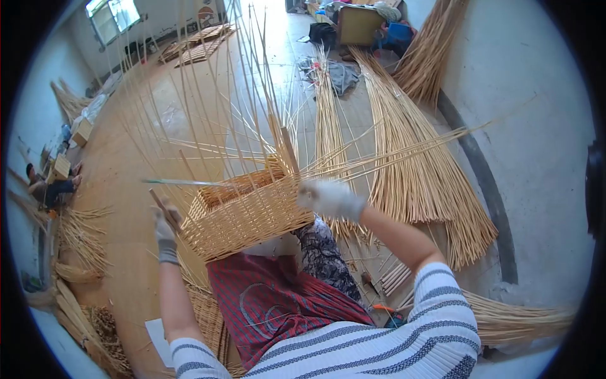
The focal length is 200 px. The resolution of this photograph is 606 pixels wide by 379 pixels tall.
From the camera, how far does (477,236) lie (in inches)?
32.26

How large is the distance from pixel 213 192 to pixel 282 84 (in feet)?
3.483

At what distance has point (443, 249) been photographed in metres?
0.864

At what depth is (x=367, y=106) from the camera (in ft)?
4.387

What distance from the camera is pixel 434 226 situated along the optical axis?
2.892ft

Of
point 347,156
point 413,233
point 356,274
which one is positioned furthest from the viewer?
point 347,156

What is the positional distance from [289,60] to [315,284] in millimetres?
1857

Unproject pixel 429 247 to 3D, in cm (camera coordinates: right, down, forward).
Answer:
(25.9, 12.1, 32.8)

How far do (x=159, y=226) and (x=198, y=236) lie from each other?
143 millimetres

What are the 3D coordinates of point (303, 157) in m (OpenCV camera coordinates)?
(-0.001, -0.185, 1.114)

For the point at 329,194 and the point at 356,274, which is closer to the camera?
the point at 329,194

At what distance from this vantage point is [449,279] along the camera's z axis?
249 mm

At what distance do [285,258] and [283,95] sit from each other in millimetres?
1138

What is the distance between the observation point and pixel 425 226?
2.850ft

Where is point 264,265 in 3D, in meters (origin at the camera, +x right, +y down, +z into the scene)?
(-0.192, 0.367, 0.877)

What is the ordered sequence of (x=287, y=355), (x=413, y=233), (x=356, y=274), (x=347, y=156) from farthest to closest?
(x=347, y=156)
(x=356, y=274)
(x=413, y=233)
(x=287, y=355)

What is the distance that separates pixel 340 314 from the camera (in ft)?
1.531

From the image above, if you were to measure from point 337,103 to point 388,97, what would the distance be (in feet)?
1.300

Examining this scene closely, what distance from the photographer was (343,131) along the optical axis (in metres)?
1.192

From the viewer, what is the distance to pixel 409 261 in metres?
0.362

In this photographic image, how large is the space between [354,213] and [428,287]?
21.2 cm

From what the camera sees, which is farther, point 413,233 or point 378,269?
point 378,269
